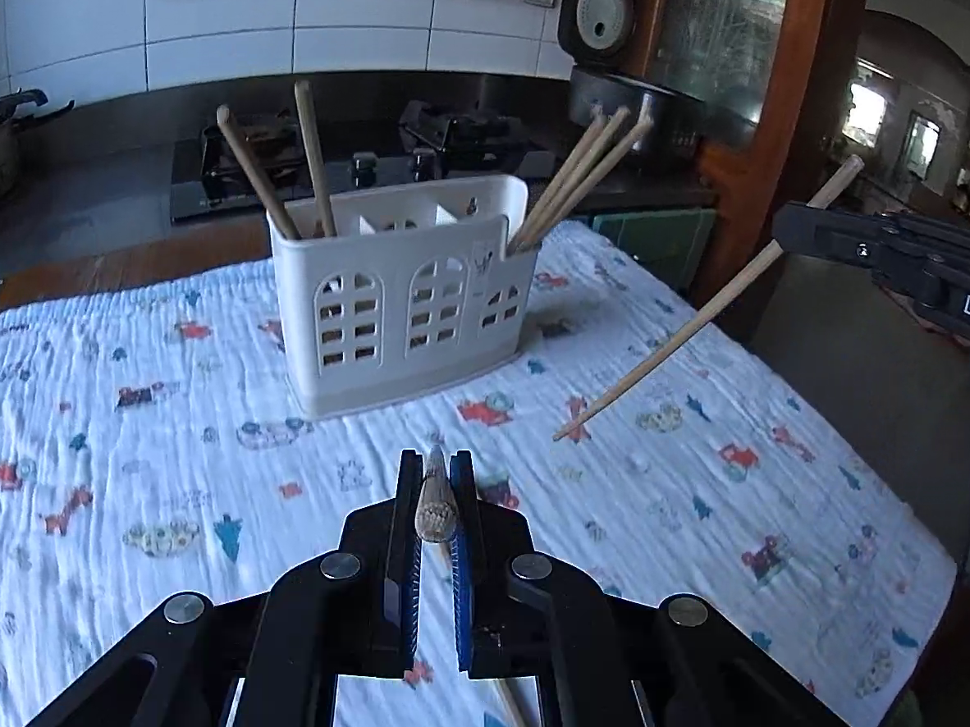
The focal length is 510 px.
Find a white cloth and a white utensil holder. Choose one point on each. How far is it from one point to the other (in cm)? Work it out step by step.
White cloth: pixel (105, 465), depth ≈ 29.6 cm
White utensil holder: pixel (404, 301), depth ≈ 33.0 cm
Gap across the image ≈ 24.4 cm
Depth gap = 33.0 − 29.6 = 3.4 cm
Distance = √(gap across the image² + depth gap²) = √(24.4² + 3.4²) = 24.6 cm
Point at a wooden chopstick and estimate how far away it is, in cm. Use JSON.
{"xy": [435, 506], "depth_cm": 10.1}
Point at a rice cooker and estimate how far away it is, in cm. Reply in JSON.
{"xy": [606, 55], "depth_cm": 109.8}
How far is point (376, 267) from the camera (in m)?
0.303
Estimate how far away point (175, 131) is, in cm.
92.1
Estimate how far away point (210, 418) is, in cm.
34.7
